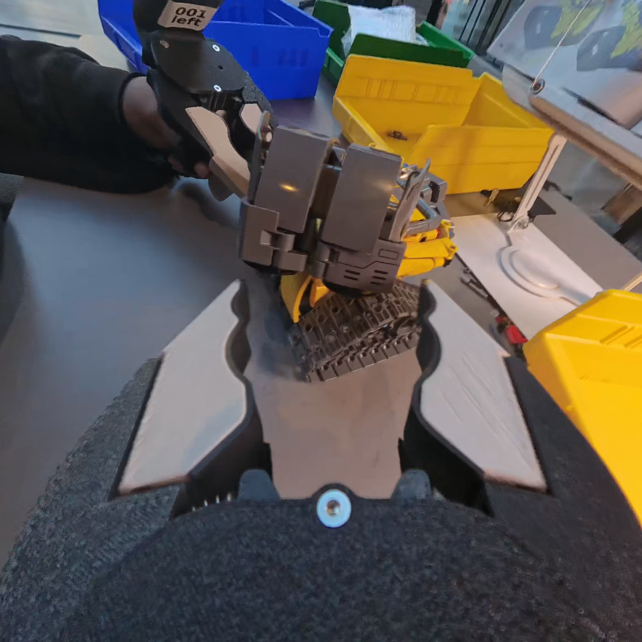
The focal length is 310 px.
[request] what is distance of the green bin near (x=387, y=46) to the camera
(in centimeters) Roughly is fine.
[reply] 53
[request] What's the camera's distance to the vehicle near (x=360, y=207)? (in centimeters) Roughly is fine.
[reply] 13
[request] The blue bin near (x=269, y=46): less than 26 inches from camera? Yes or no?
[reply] yes
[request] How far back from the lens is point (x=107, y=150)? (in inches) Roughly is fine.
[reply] 12
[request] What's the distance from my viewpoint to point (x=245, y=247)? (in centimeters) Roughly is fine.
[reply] 14
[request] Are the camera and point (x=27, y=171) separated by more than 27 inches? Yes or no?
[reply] no
